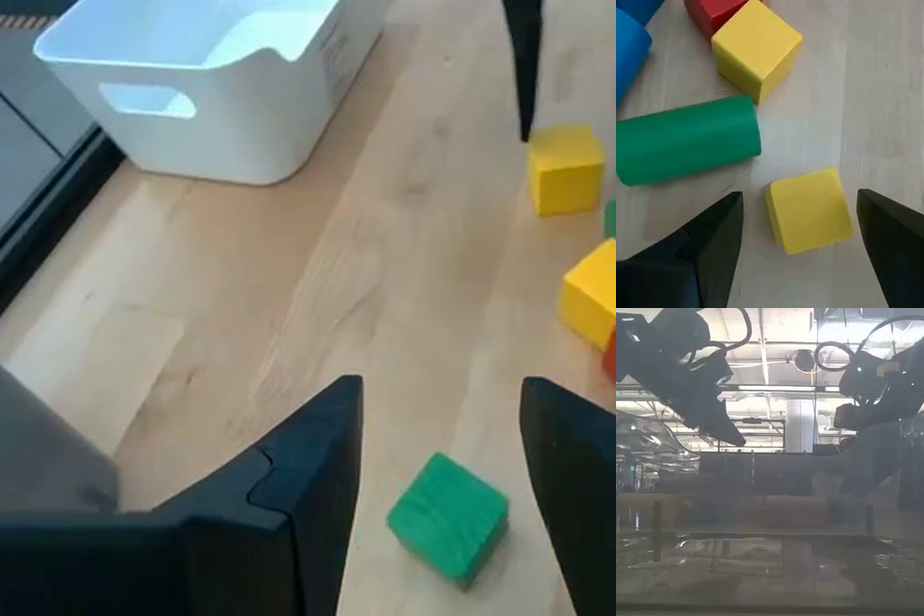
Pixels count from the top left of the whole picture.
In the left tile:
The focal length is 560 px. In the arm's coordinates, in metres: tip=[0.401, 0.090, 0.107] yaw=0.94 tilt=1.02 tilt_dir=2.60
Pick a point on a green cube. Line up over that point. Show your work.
Green cube: pixel (447, 514)
Spot straight below the gripper: (462, 531)
Offset right in the image ≈ -0.004 m
Offset up in the image ≈ 0.006 m
Image right, in the arm's axes = (cos(yaw), sin(yaw)) = (cos(0.94), sin(0.94)) = (0.590, 0.808)
Image up, in the arm's axes = (-sin(yaw), cos(yaw)) = (-0.808, 0.590)
Move = offset right · image right + offset up · image up = -0.004 · (0.590, 0.808) + 0.006 · (-0.808, 0.590) = (-0.007, 0.000) m
Target = tip + move = (0.401, 0.090) + (-0.007, 0.000) = (0.394, 0.090) m
Distance to move = √((-0.007)² + 0.000²) = 0.007 m
Lined up already (within 0.02 m)? 0.007 < 0.02, so yes
